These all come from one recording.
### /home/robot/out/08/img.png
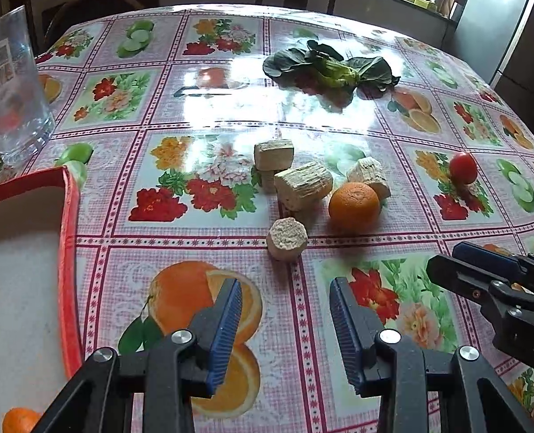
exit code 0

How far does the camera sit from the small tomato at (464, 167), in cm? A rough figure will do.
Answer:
~22cm
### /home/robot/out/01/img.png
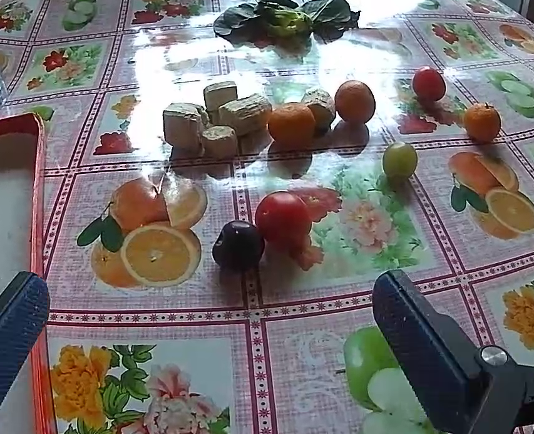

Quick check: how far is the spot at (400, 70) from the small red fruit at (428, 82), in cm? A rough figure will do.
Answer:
~6cm
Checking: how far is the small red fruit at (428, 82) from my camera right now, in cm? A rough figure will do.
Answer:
~32cm
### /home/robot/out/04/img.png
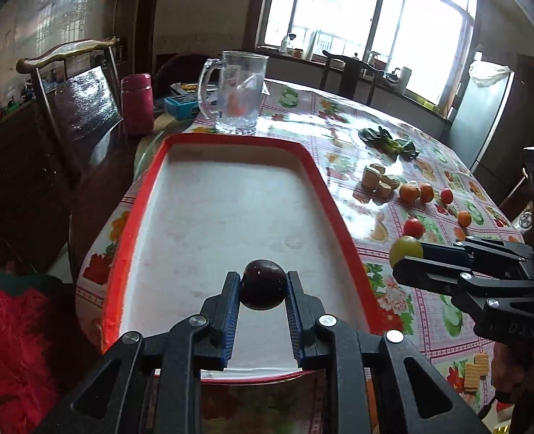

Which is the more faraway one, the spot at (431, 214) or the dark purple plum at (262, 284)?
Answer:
the spot at (431, 214)
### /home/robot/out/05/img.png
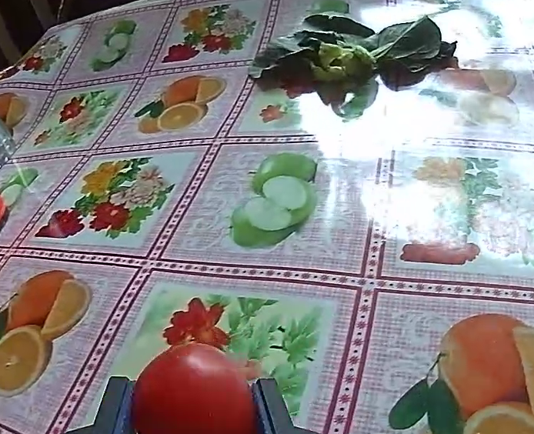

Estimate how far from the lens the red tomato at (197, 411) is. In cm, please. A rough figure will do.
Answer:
~10cm
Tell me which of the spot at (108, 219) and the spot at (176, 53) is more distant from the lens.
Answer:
the spot at (176, 53)
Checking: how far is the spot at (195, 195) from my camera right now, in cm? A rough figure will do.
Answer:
~31cm
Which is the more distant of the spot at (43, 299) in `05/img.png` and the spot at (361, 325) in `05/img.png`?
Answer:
the spot at (43, 299) in `05/img.png`
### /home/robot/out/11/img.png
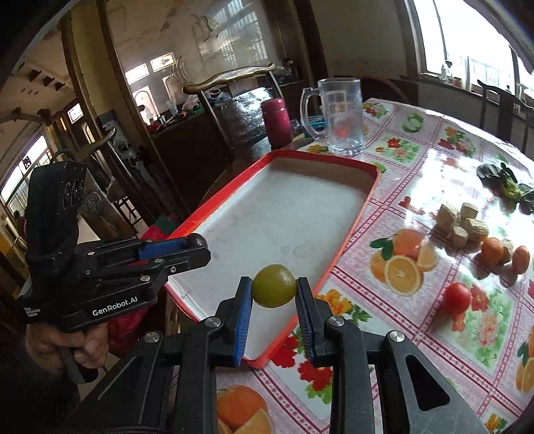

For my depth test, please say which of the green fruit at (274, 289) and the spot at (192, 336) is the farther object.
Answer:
the green fruit at (274, 289)
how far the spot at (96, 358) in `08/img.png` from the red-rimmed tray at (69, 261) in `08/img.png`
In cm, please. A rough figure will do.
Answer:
~9cm
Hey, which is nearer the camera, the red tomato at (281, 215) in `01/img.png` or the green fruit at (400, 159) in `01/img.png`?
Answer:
the red tomato
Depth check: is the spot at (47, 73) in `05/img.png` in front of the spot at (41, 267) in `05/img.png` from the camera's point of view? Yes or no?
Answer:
no
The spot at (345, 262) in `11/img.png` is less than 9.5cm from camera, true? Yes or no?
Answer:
no
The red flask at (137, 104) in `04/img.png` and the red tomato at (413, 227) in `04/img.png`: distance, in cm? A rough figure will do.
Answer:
~53cm
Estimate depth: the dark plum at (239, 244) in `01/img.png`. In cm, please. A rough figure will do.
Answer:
~20cm
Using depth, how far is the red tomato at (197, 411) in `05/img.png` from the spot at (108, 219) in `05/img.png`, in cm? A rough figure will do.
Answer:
~23cm
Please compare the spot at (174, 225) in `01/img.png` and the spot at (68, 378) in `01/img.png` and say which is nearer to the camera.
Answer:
the spot at (68, 378) in `01/img.png`
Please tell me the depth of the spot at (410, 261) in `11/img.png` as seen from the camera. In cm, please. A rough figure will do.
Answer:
~19cm
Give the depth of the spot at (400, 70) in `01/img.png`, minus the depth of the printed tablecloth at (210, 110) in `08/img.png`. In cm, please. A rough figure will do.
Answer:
13cm
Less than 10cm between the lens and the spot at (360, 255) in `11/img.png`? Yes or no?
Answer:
no
